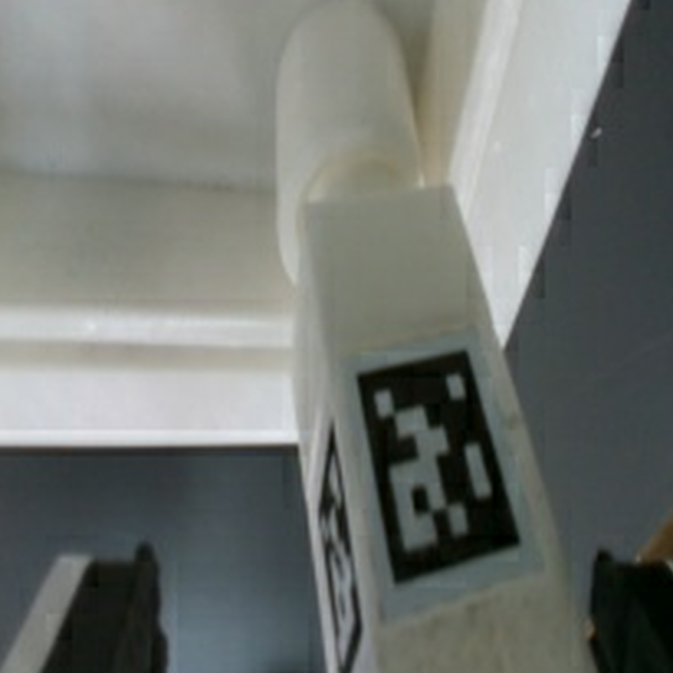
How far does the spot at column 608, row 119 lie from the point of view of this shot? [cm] approximately 14.5 cm
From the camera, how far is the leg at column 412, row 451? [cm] approximately 8.2 cm
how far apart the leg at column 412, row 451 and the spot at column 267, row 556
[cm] approximately 17.5 cm
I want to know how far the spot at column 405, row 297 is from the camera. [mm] approximately 92 mm
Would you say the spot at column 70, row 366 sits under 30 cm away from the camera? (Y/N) Y
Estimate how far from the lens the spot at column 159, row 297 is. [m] approximately 0.127 m
